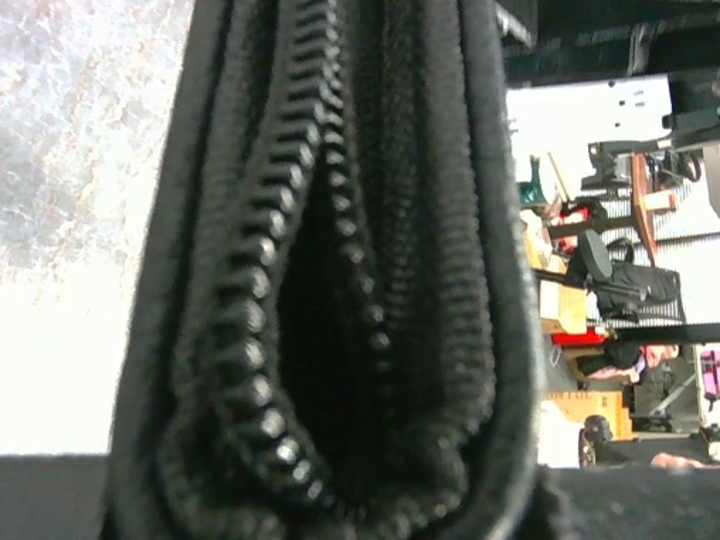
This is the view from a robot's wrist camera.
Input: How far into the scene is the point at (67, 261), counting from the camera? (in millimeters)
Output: 367
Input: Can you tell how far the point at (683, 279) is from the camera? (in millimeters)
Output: 4099
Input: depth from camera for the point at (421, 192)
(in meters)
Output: 0.073
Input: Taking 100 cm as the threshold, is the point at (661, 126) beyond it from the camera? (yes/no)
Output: no
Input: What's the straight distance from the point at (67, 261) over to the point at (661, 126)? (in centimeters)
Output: 47.1
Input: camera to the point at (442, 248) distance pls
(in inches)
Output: 2.7
